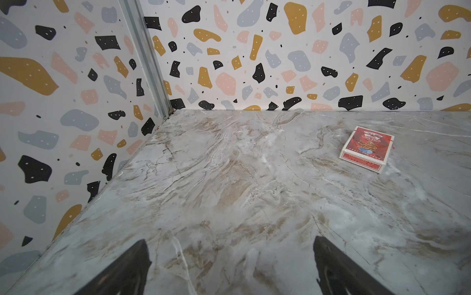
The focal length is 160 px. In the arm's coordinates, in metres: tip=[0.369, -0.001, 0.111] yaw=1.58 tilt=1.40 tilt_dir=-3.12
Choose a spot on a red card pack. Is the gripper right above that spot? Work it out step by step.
Red card pack: pixel (365, 149)
Spot straight below the gripper: below the picture
Gap right in the picture ≈ 0.218 m
Gap up in the picture ≈ 0.175 m
Picture right, in the arm's axes = (cos(yaw), sin(yaw)) = (cos(1.58), sin(1.58)) = (-0.009, 1.000)
Picture up, in the arm's axes = (-sin(yaw), cos(yaw)) = (-1.000, -0.009)
Move = gap right · picture right + gap up · picture up = 0.218 · (-0.009, 1.000) + 0.175 · (-1.000, -0.009) = (-0.177, 0.216) m
New position = tip + move = (0.369, -0.001) + (-0.177, 0.216) = (0.192, 0.215) m
Distance to move = √((-0.177)² + 0.216²) = 0.279 m
Lined up (within 0.02 m)? 0.279 ≥ 0.02, so no
